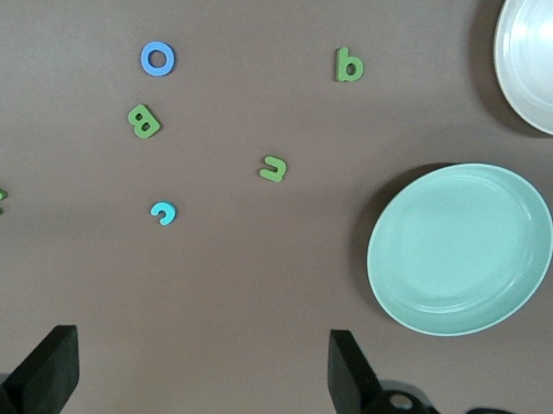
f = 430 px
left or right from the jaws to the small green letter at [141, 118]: Left.
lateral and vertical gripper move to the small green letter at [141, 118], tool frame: 83 millimetres to the left; 111 millimetres up.
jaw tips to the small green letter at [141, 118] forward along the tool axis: 286 millimetres.
